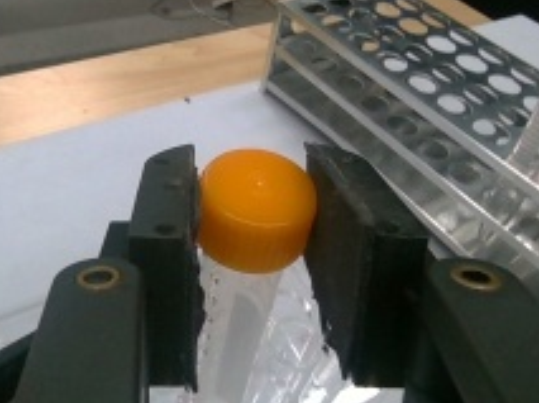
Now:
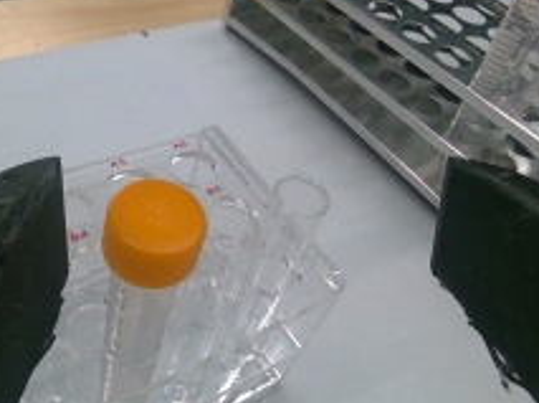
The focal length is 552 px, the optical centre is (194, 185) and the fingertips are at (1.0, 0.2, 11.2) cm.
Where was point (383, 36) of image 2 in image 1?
[418, 108]
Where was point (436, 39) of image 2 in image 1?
[471, 110]
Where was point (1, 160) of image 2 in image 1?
[62, 236]
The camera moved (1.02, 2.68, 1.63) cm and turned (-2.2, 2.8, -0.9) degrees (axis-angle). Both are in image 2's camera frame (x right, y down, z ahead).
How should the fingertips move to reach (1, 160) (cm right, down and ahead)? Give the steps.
Match in image 1: (62, 236)
Lens distortion: small
With the camera's turn undone = (62, 236) rotated by (2.2, -2.8, 0.9) degrees = (33, 213)
Parallax in y = 213 - 160 = 53 px
Pixels from centre = 213 - 185 = 28 px
Depth = (focal length · move down - pixels from centre · move ahead) / parallax = (552 · 2.68 - 28 · 1.63) / 53 = (1479.36 - 45.64) / 53 = 1433.72 / 53 = 27.1 cm
Right of the camera = (x - centre x) · depth / focal length = (1 - 194) · 27.1 / 552 = -9.5 cm
Down from the camera = (y - centre y) · depth / focal length = (160 - 185) · 27.1 / 552 = -1.2 cm
Offset = (right, down, depth) - fingertips = (-9.5, -1.2, 27.1) - (1.0, 0.2, 11.2) = (-10.5, -1.4, 15.9) cm
Between the fingers? no
